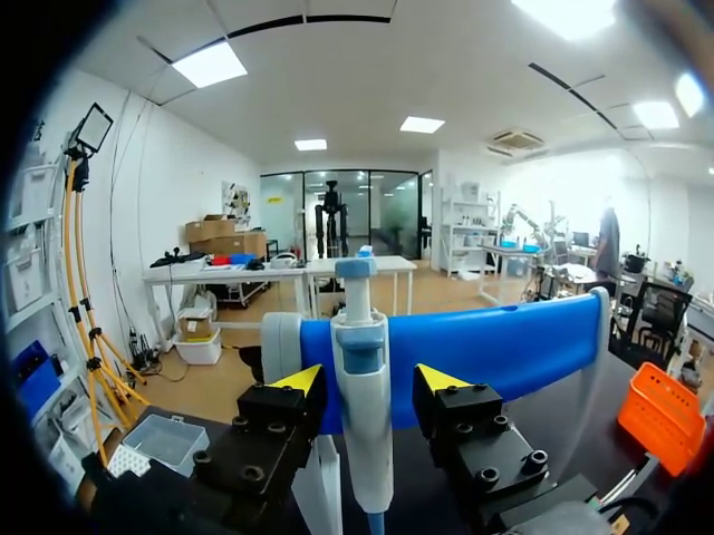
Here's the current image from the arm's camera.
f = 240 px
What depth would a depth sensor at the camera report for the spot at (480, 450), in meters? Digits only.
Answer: 0.05
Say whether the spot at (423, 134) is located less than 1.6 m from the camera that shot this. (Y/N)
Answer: N
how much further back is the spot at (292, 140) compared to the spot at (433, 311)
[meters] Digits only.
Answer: 0.96
